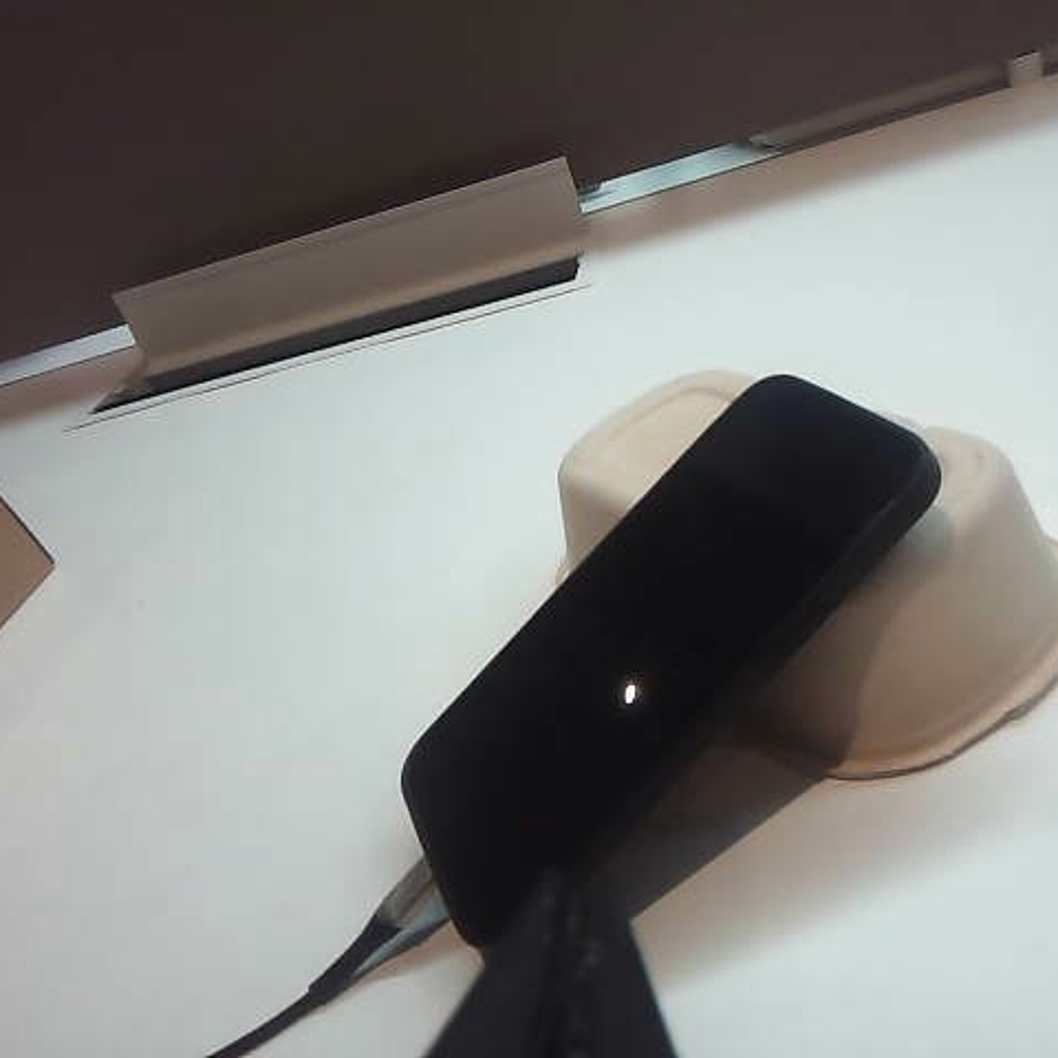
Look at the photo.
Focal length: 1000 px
**Question:** how long is the glossy black phone actually, not in the image
Use centimetres. A rough figure will do.
**Answer:** 16

**Question:** Estimate depth: the glossy black phone. Use centimetres. A rough figure will do.
**Answer:** 26

